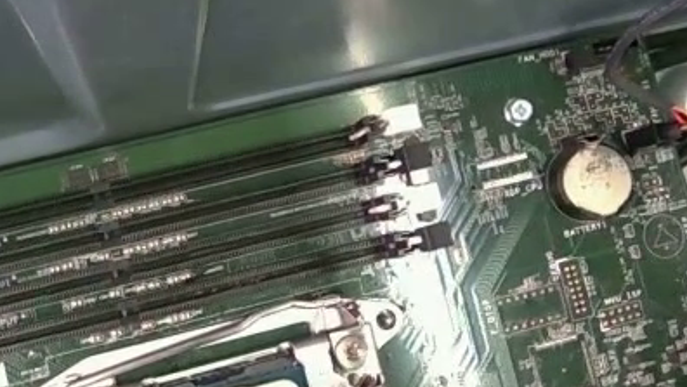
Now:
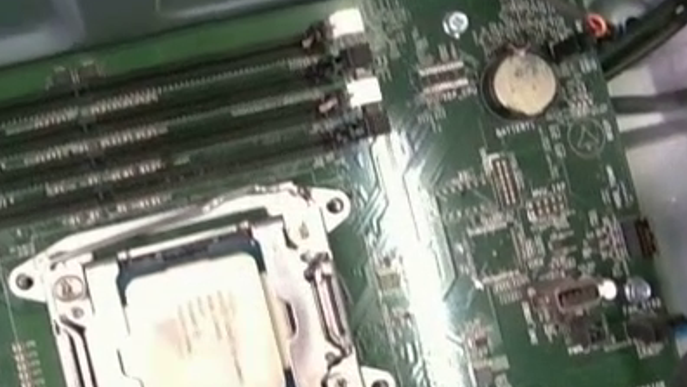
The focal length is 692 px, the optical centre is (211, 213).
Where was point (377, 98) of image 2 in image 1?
[436, 203]
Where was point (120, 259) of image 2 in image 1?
[146, 385]
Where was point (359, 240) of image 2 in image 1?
[413, 357]
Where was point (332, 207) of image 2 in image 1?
[382, 321]
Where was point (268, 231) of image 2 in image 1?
[312, 352]
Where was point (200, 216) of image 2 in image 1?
[235, 333]
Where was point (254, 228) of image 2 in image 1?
[296, 348]
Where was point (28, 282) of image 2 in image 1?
out of view
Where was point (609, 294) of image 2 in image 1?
out of view
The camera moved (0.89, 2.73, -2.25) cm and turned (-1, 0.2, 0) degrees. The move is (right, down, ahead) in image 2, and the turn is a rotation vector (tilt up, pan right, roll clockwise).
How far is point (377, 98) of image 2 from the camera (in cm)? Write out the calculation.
In image 1: (436, 203)
Lens distortion: small
Without the rotation = (436, 203) rotated by (1, -0.2, 0) degrees = (433, 191)
Disparity in y = 191 − 98 = 93 px
Pixels from centre = 191 − 213 = -22 px
Depth = (focal length × move down − pixels from centre × move ahead) / disparity = (692 × 2.73 − (-22) × (-2.25)) / 93 = (1889.16 − 49.5) / 93 = 1839.66 / 93 = 19.8 cm
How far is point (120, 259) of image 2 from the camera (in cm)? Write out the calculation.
In image 1: (146, 385)
Lens distortion: small
Without the rotation = (146, 385) rotated by (1, -0.2, 0) degrees = (144, 372)
Disparity in y = 372 − 259 = 113 px
Pixels from centre = 372 − 213 = 159 px
Depth = (focal length × move down − pixels from centre × move ahead) / disparity = (692 × 2.73 − 159 × (-2.25)) / 113 = (1889.16 − (-357.75)) / 113 = 2246.91 / 113 = 19.9 cm
